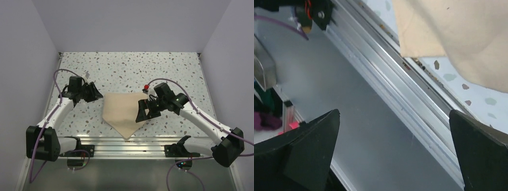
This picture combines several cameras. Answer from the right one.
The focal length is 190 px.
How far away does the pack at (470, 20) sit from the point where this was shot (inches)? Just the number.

6.3

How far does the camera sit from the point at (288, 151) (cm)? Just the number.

8.2

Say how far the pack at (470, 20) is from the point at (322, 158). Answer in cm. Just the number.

15.9

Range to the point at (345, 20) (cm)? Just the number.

37.7

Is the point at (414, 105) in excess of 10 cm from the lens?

Yep

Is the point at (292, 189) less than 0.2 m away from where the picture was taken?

Yep

